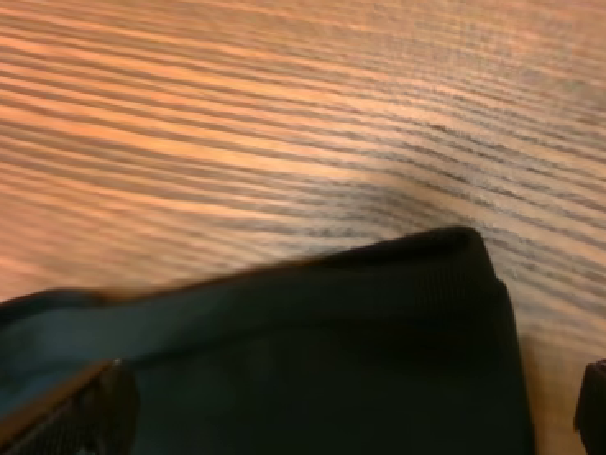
Depth-wise, along the approach, the fabric at x=325, y=368 lies in front of the fingers by 3.7 cm.
Laterally, the fabric at x=325, y=368 lies away from the gripper tips by 0.8 cm to the left.
